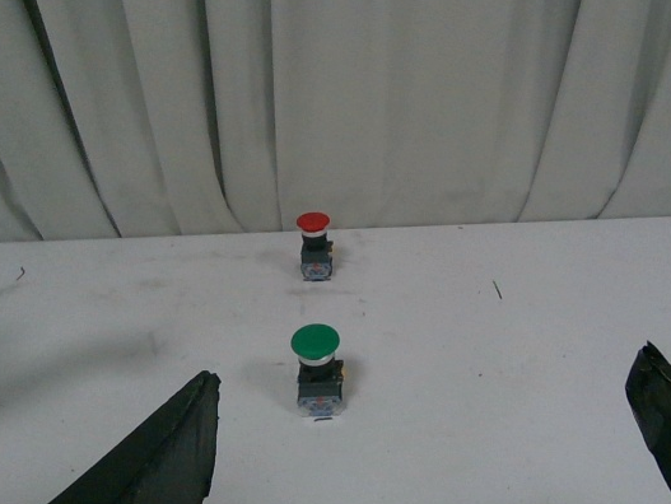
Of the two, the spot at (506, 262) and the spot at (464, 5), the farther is the spot at (506, 262).
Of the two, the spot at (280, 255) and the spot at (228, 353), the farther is the spot at (280, 255).
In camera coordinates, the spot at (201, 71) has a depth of 59cm.
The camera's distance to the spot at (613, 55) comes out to 56cm.
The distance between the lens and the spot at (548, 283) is 58cm.
